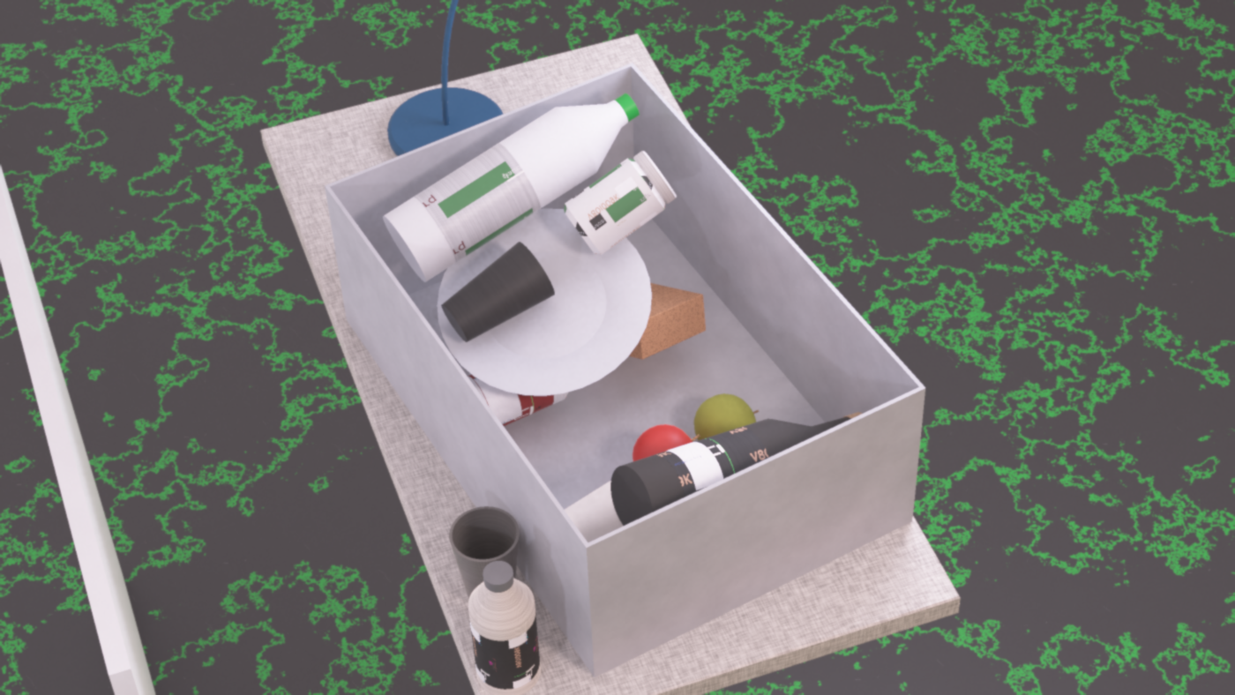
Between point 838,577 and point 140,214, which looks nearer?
point 838,577

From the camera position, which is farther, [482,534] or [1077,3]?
[1077,3]

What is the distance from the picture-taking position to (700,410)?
2.658m

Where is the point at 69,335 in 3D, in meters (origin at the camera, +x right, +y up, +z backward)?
(-0.906, 0.020, -3.960)

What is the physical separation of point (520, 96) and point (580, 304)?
0.507 meters

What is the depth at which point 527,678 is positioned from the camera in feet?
8.099

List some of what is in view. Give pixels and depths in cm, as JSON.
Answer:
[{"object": "plate", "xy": [562, 324], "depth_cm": 269.0}, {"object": "cup", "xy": [498, 293], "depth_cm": 264.2}]

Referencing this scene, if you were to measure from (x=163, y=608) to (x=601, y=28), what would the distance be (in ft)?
4.816

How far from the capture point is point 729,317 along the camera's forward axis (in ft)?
9.296

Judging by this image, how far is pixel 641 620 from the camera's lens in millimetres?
2470

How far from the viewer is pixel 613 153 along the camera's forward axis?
2899mm

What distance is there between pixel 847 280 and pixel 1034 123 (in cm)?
51.9

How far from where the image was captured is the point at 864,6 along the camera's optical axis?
4.474 m

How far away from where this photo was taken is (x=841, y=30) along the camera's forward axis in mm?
4430

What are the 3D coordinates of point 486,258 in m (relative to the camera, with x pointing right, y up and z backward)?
(-0.149, 0.101, -2.731)

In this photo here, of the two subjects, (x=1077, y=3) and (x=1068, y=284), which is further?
(x=1077, y=3)

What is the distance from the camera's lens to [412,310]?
2565 millimetres

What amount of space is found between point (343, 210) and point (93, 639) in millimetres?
1152
